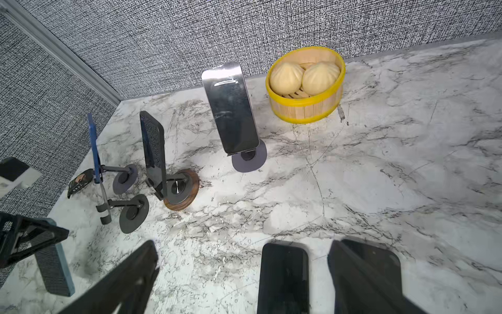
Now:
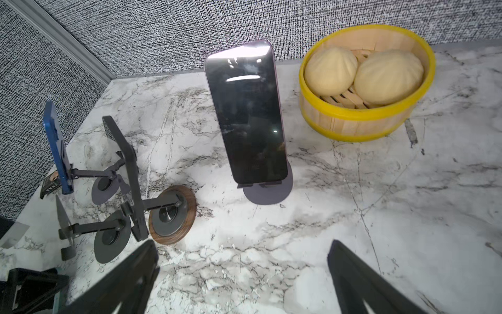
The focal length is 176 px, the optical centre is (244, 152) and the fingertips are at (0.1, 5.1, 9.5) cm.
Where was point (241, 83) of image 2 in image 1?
[224, 86]
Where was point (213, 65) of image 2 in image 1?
[206, 77]
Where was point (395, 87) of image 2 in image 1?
[323, 83]
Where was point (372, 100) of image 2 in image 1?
[312, 93]
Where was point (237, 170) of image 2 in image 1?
[226, 144]
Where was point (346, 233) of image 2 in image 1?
[301, 179]
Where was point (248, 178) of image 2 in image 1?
[234, 148]
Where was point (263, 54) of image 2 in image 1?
[236, 68]
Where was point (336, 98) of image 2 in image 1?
[292, 95]
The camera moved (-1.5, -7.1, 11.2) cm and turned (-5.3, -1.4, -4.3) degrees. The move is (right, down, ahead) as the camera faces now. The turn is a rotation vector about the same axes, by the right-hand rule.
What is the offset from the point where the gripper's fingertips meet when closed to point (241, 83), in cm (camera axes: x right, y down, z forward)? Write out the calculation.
In image 1: (224, 86)
Lens distortion: small, but non-square pixels can throw off triangulation
Estimated depth ~ 17.8 cm
Right of the camera ~ -0.3 cm
Down from the camera ~ -6.5 cm
From the fingertips = (right, down, depth) - fingertips = (-0.3, -6.5, 17.8) - (0.1, 5.1, 9.5) = (-0.4, -11.6, 8.3) cm
Between the fingers? no
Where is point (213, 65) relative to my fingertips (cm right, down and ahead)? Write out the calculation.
In image 1: (206, 77)
Lens distortion: small, but non-square pixels can throw off triangulation
Estimated depth ~ 17.5 cm
Right of the camera ~ -3.1 cm
Down from the camera ~ -8.0 cm
From the fingertips = (right, down, depth) - fingertips = (-3.1, -8.0, 17.5) - (0.1, 5.1, 9.5) = (-3.2, -13.1, 8.0) cm
Between the fingers? no
